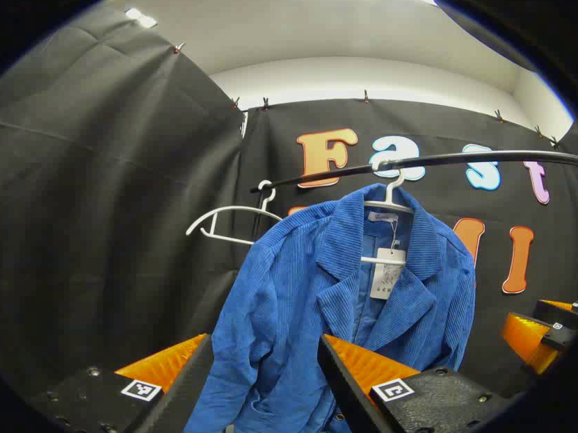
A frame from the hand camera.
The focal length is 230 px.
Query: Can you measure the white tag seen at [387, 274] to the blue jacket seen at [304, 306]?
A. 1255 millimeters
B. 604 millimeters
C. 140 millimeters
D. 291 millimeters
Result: C. 140 millimeters
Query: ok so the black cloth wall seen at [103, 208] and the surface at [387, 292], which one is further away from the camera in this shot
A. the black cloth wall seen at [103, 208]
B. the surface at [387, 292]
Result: A. the black cloth wall seen at [103, 208]
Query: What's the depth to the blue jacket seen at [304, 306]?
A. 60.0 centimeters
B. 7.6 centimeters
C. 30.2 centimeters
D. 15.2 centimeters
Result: C. 30.2 centimeters
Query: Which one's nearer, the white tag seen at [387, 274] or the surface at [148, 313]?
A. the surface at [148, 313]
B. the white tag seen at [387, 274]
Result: B. the white tag seen at [387, 274]
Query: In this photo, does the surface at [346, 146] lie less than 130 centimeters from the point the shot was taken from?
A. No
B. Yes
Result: B. Yes
